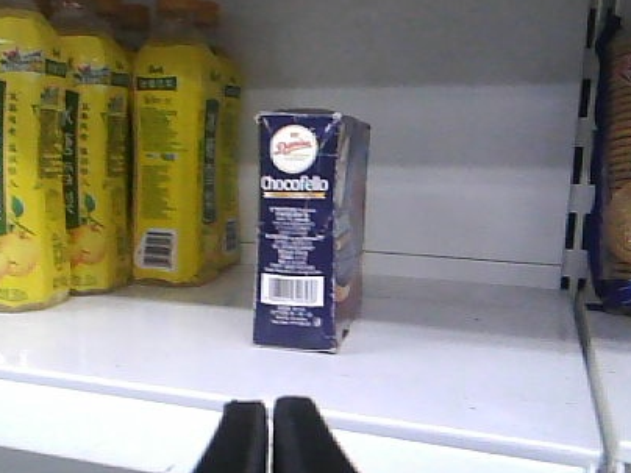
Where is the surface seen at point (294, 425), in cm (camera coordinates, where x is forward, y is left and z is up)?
(10.2, 0.3, -2.6)

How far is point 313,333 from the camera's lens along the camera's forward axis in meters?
0.38

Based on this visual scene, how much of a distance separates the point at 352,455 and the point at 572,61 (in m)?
0.40

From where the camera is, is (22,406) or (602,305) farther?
(602,305)

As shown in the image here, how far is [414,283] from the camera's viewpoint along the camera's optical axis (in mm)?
605

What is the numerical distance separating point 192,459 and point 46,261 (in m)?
0.20

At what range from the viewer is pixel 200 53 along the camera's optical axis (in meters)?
0.55

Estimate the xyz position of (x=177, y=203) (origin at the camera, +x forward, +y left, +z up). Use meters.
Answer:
(0.545, 0.100, 0.023)

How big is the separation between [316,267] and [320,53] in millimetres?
300

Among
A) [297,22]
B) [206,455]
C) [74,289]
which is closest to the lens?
[206,455]

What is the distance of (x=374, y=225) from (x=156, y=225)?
0.608 ft

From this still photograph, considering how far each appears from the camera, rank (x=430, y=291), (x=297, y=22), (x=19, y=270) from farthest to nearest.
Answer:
1. (x=297, y=22)
2. (x=430, y=291)
3. (x=19, y=270)

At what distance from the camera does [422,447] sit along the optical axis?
11.21 inches

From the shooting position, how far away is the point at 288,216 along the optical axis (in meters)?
0.38

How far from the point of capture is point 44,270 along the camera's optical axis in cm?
45.2

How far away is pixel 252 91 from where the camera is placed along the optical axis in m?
0.65

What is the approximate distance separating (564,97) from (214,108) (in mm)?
259

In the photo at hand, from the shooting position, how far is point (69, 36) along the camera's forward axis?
0.49 meters

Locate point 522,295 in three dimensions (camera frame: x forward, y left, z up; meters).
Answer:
(0.570, -0.151, -0.044)

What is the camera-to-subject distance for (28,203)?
1.458ft

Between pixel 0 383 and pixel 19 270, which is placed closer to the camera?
pixel 0 383

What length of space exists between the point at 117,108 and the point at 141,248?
0.10 meters

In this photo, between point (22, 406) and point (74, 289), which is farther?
point (74, 289)
